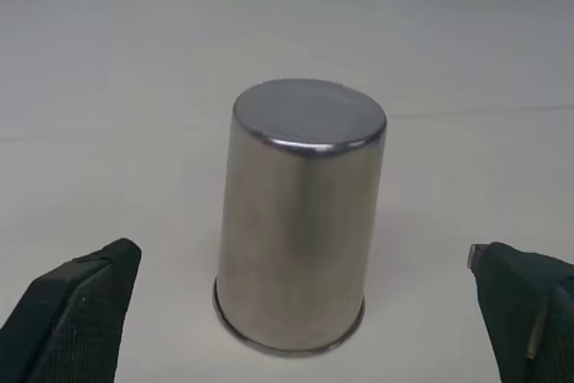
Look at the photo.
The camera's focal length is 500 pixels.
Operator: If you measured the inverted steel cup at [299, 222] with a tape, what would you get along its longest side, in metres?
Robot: roughly 0.106 m
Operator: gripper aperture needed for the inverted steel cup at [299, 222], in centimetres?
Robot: roughly 5.6 cm
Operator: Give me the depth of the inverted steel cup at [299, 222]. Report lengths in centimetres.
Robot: roughly 16.7 cm
